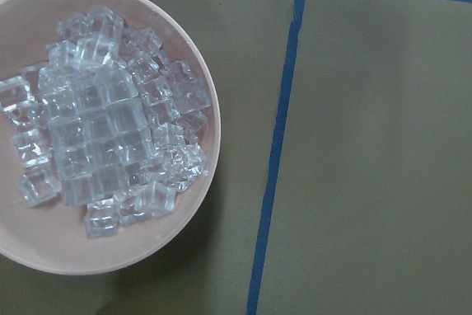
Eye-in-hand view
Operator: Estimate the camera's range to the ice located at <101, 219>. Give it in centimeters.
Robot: It's 30.8 cm away.
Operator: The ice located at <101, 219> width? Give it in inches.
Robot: My estimate is 1.0 in.
